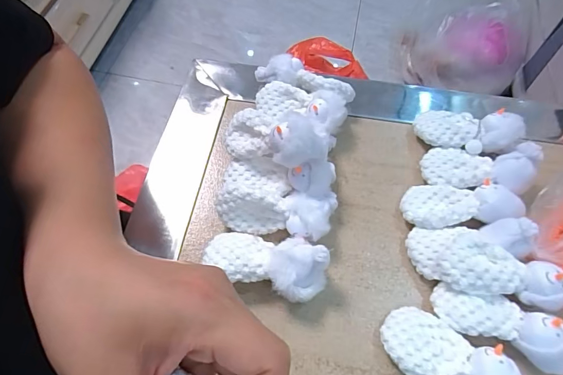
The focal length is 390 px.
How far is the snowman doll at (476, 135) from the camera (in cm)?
34.1
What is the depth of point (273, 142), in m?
0.289
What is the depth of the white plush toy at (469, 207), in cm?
30.5
